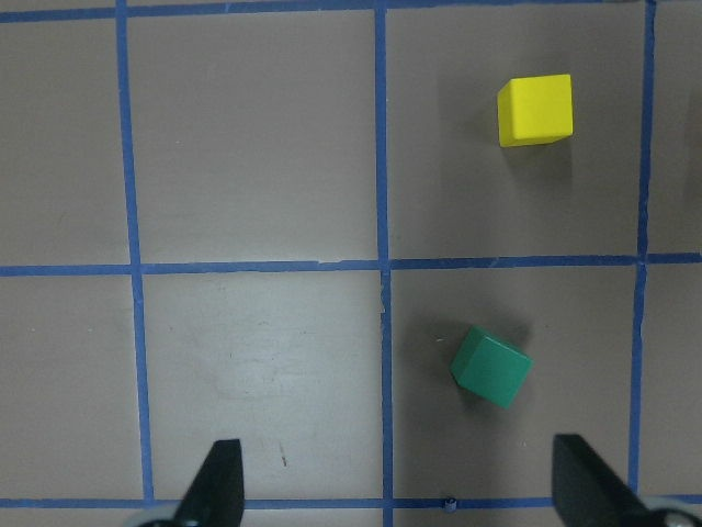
Is the green block at column 489, row 367 more than 0.11 m wide, edge to edge?
(A) No
(B) Yes
Answer: A
How wide does the yellow block at column 535, row 110 measure?
(A) 0.063 m
(B) 0.130 m
Answer: A
Estimate depth: the green block at column 489, row 367.
(A) 0.434 m
(B) 0.223 m
Answer: A
